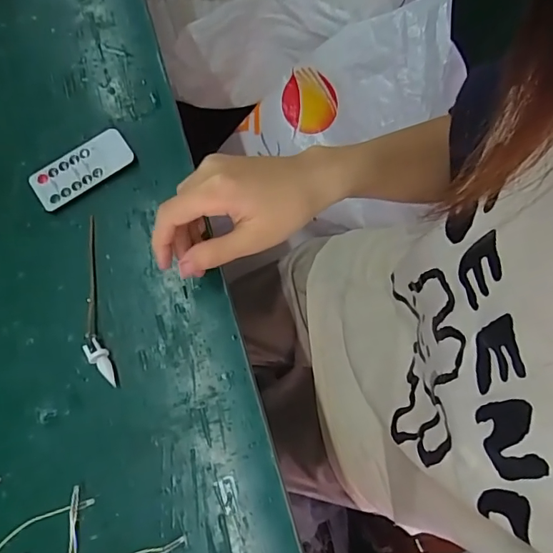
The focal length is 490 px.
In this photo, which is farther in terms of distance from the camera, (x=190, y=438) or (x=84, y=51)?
(x=84, y=51)

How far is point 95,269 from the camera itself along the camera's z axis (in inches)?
15.42

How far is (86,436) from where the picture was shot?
1.182ft

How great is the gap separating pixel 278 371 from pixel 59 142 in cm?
41.2

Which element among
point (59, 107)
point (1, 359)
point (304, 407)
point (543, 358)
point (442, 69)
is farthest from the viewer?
point (304, 407)

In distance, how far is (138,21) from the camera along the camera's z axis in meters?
0.455

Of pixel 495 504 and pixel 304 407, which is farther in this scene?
pixel 304 407

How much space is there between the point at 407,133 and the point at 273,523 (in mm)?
323

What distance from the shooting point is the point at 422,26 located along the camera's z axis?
56.9 cm

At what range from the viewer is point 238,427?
35.9cm

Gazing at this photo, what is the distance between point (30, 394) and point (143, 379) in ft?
0.282

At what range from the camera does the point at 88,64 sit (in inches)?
17.45

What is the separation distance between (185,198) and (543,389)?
22.3 cm

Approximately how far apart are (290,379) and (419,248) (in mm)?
324

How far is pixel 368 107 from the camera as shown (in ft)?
2.074

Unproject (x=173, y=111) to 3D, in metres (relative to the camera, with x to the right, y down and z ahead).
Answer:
(-0.092, -0.147, 0.437)

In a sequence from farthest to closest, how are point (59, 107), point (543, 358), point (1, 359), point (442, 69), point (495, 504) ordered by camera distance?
point (442, 69) → point (59, 107) → point (1, 359) → point (495, 504) → point (543, 358)

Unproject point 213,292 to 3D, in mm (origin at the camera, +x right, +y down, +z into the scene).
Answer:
(-49, 13, 385)

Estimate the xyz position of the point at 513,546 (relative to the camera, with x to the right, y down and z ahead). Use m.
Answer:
(0.127, 0.145, 0.264)

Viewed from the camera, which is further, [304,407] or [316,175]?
[304,407]

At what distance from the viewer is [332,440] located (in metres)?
0.608

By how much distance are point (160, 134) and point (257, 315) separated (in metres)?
0.281

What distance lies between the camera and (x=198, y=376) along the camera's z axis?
14.49 inches
